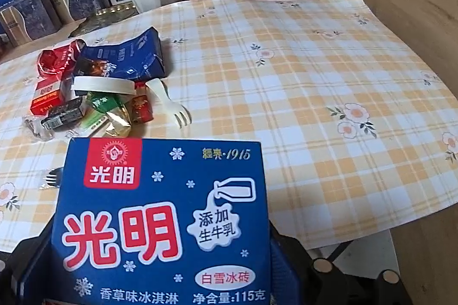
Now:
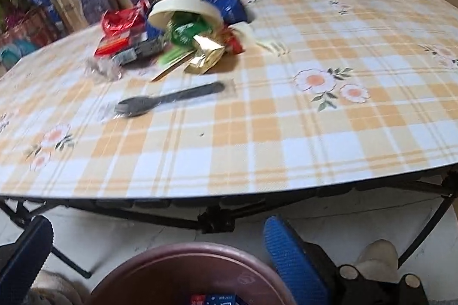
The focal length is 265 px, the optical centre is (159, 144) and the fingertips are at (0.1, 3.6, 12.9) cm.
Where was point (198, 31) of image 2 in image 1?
[110, 107]
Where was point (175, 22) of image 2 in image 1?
[93, 95]
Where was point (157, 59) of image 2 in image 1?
[80, 122]
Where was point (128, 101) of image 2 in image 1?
[56, 172]
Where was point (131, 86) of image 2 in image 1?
[60, 150]
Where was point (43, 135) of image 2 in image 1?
out of view
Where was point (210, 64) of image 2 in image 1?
[121, 136]
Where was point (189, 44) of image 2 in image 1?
[104, 114]
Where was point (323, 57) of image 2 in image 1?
[219, 131]
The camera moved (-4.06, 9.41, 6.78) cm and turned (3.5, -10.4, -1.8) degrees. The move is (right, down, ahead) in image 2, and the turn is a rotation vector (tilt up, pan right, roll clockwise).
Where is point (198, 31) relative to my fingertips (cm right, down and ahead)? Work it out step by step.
In image 1: (110, 107)
Lens distortion: too large to triangulate
Depth by eye ≈ 26.3 cm
Right of the camera ≈ 4.1 cm
Down from the camera ≈ -12.1 cm
Offset = (right, down, depth) - fingertips = (4.1, -12.1, 26.3) - (0.1, 3.6, 12.9) = (4.0, -15.7, 13.4) cm
Between the fingers? no
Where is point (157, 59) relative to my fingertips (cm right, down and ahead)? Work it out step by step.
In image 1: (80, 122)
Lens distortion: small
Without the rotation = (80, 122) rotated by (-3.5, 10.4, 1.8) degrees = (131, 137)
Shift in y = 137 - 59 = 78 px
Pixels from centre = 137 - 144 = -7 px
Depth = (focal length * move down - pixels from centre * move ahead) / shift = (265 * 9.41 - (-7) * 6.78) / 78 = (2493.65 - (-47.46)) / 78 = 2541.11 / 78 = 32.6 cm
Right of the camera ≈ -0.3 cm
Down from the camera ≈ -10.8 cm
Offset = (right, down, depth) - fingertips = (-0.3, -10.8, 32.6) - (0.1, 3.6, 12.9) = (-0.4, -14.4, 19.7) cm
Between the fingers? no
